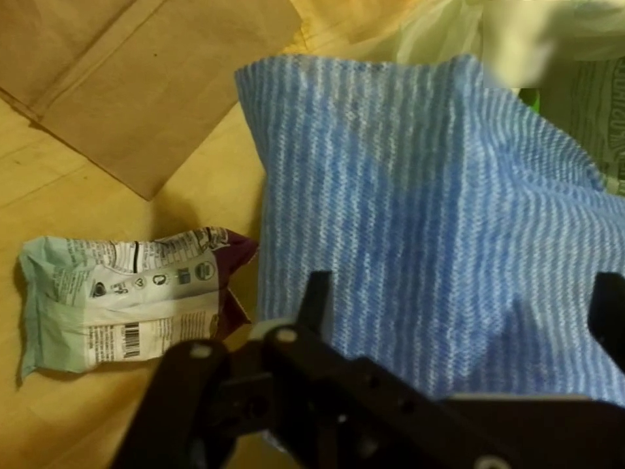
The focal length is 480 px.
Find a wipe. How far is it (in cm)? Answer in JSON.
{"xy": [127, 297], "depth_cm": 27.9}
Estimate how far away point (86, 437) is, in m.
0.337
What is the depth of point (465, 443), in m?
0.073
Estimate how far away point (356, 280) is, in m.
0.180
